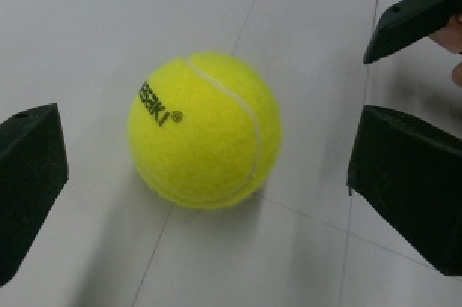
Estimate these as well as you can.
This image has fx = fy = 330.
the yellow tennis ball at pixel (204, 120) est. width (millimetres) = 61
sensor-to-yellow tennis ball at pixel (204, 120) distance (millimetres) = 114
